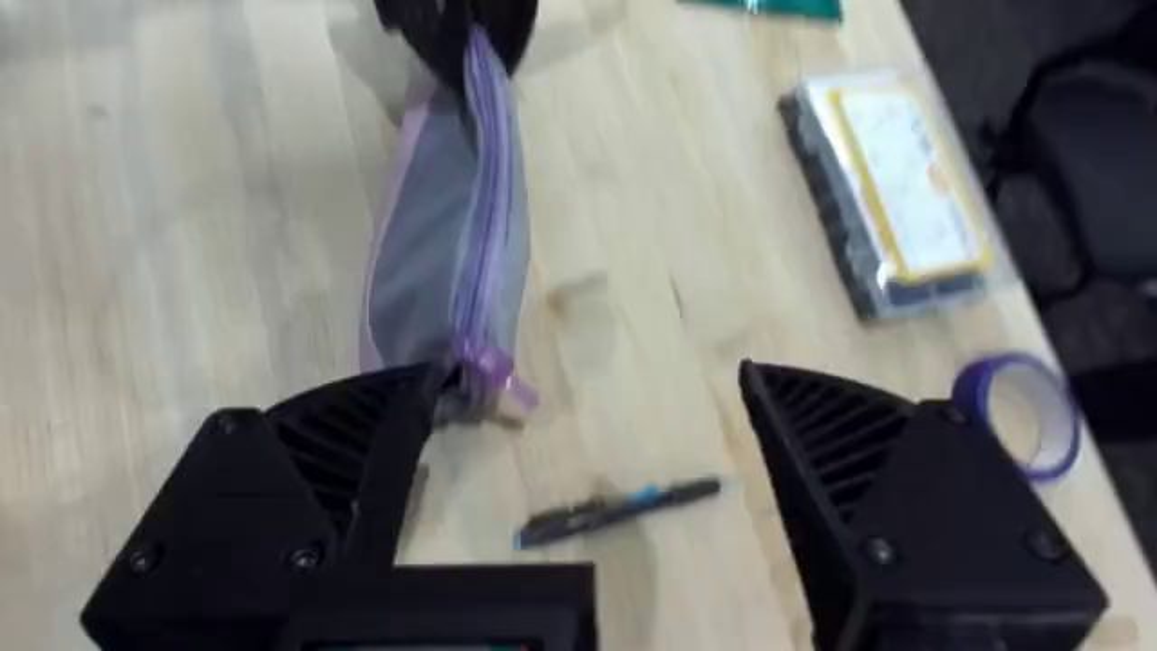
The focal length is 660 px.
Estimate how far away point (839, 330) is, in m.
0.479
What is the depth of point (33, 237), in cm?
34.3
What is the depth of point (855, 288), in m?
0.480
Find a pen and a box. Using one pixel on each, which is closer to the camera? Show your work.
Pen: pixel (615, 512), depth ≈ 38.6 cm
Box: pixel (884, 181), depth ≈ 48.5 cm
Depths: 38.6 < 48.5
Answer: pen
